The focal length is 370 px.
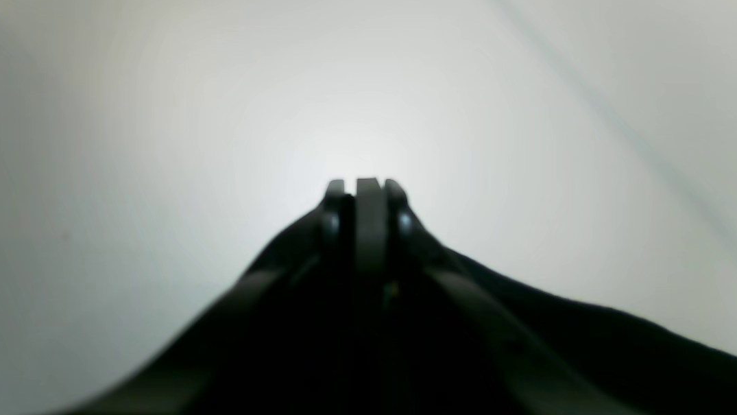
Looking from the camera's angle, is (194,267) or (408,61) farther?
(408,61)

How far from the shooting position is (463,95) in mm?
238

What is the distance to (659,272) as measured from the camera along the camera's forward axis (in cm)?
21.6

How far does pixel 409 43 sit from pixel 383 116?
61 mm

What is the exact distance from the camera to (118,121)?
19.1cm

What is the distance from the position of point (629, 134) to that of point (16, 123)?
35.4 cm

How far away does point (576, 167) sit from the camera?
0.233 metres

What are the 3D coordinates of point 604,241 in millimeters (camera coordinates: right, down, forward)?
(135, 20, 217)

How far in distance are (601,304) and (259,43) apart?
244mm

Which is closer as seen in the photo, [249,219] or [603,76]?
[249,219]

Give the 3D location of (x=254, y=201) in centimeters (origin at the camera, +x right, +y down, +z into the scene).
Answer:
(-5.8, -0.3, 18.8)

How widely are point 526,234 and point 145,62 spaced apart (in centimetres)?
23.4

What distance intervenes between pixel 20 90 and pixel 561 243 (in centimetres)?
30.0

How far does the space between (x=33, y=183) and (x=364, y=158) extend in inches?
6.43

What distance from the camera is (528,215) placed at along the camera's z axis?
214 millimetres

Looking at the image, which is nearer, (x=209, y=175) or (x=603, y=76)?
(x=209, y=175)

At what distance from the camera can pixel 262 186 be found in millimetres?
192

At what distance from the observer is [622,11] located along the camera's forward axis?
0.296 metres

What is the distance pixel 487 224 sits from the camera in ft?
0.680

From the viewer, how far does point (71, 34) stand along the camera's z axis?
0.205 meters

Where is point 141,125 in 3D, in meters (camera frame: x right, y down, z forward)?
(-0.119, -0.043, 0.192)
